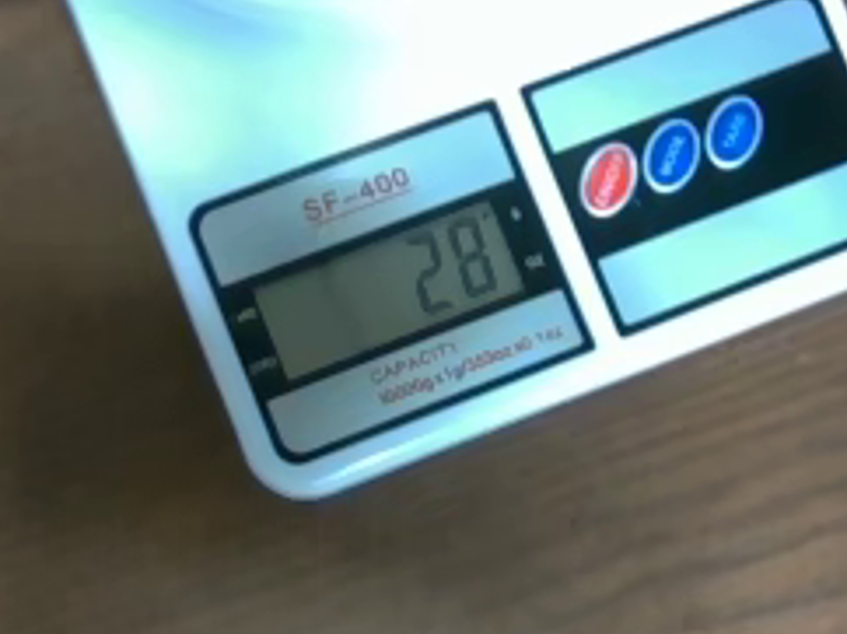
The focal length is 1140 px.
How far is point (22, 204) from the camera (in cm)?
24.2
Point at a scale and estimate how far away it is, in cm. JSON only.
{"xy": [523, 159], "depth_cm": 23.2}
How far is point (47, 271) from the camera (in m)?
0.24
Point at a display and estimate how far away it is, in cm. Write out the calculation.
Location: (421, 278)
Endpoints: (272, 333), (504, 245)
Size in the image = √((504 − 272)² + (333 − 245)²) = 248 px
True size ≈ 5.0 cm
Distance from the camera = focal length × true size ÷ size in the image = 1140 × 5.0 ÷ 248 = 23.0 cm
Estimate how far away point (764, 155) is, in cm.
23.7
